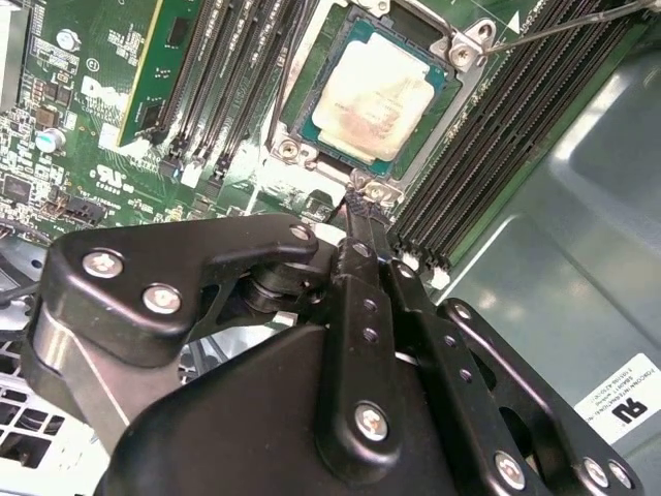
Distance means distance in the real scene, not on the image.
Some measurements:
Operator: How far do you reckon the spot at pixel [598, 394] is from the spot at pixel [102, 313]?
Robot: 15.1 cm.
Operator: Could you check if the spot at pixel [567, 365] is closer to the camera than 6.7 cm? Yes or no?
Robot: No.
Operator: Say the depth of the spot at pixel [279, 285].
Robot: 11.0 cm.
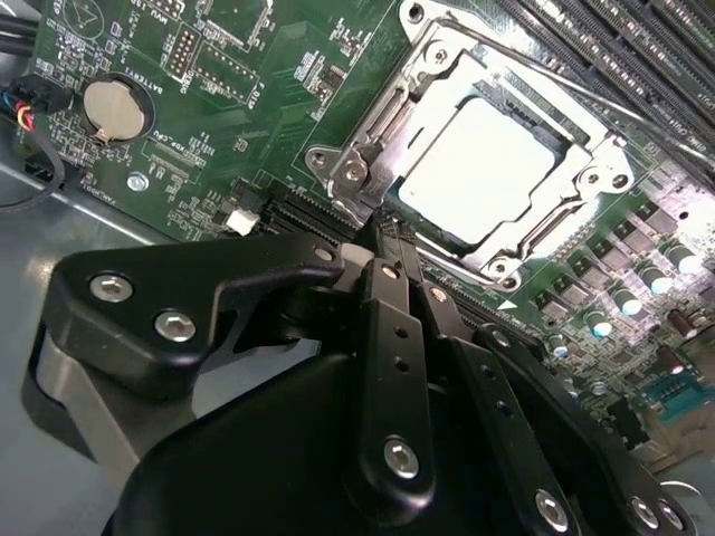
Operator: How far do you reckon the spot at pixel [475, 99] is from the spot at pixel [692, 417]?
Robot: 18.5 cm.
Operator: Could you check if the spot at pixel [554, 486] is closer to the camera than 3 cm? Yes or no?
Robot: No.
Operator: Say the depth of the spot at pixel [148, 230].
Robot: 17.7 cm.
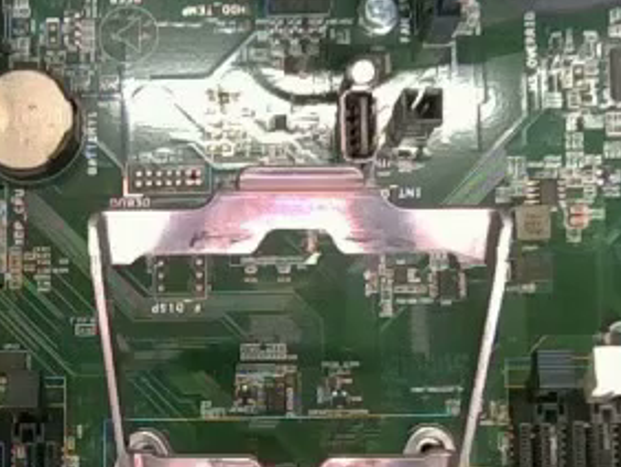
Operator: How far do you reckon the spot at pixel [45, 428] is from the spot at pixel [608, 126]?
Robot: 12.6 cm.
Operator: Could you check if the spot at pixel [278, 338] is closer to the camera than 10 cm? Yes or no?
Robot: No.
Operator: Say the depth of the spot at pixel [45, 428].
Robot: 16.2 cm.
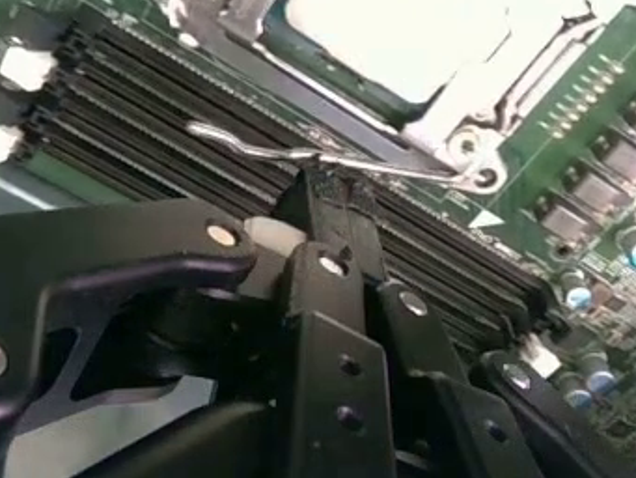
Operator: How far do you reckon the spot at pixel [364, 180] is from the spot at pixel [237, 241]?
Robot: 8.0 cm.
Operator: Could you check if the spot at pixel [250, 450] is closer to the camera than 5 cm? Yes or no?
Robot: No.
Operator: Say the depth of the spot at pixel [364, 180].
Robot: 18.7 cm.
